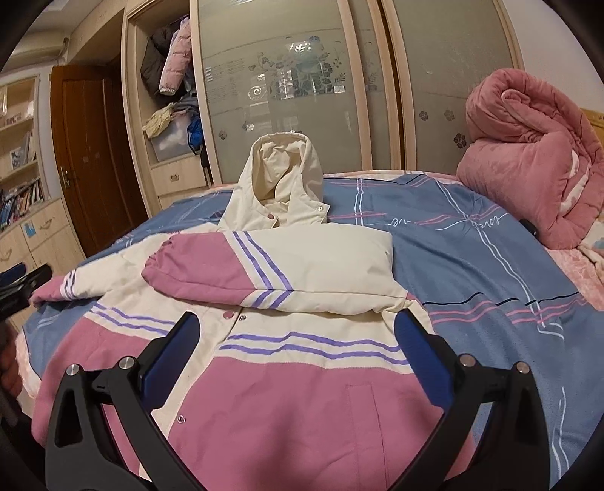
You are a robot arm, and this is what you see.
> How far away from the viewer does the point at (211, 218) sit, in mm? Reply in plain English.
Roughly 601 mm.
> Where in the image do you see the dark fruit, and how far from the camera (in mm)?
There isn't a dark fruit in this view.
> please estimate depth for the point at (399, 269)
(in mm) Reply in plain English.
About 362 mm.
